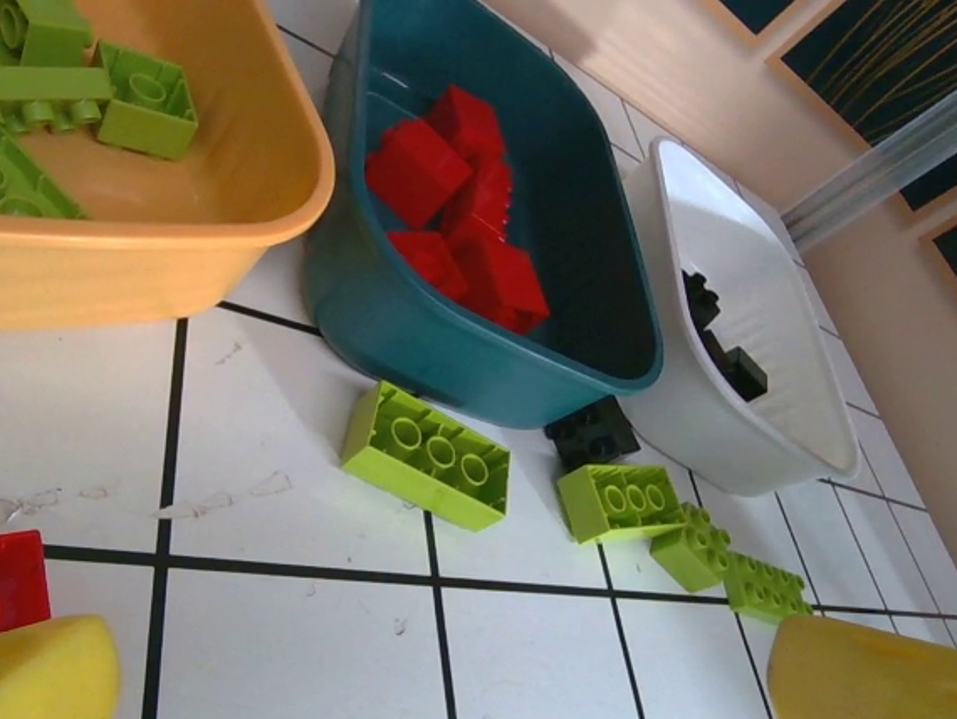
Robot, is the lone black brick seen at [595, 432] under 10 cm from your finger tips?
=> No
